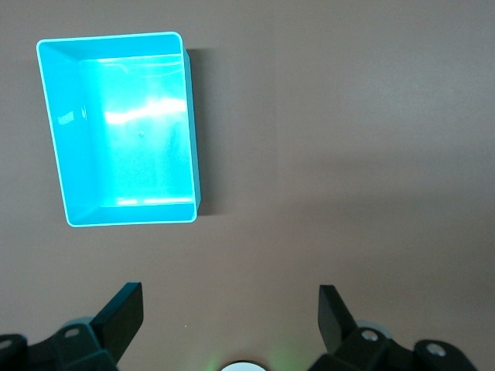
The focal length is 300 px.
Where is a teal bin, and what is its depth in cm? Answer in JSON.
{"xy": [119, 90], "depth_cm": 59.2}
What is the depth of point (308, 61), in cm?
57.8
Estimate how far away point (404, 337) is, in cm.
69.5
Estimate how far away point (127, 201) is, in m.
0.637
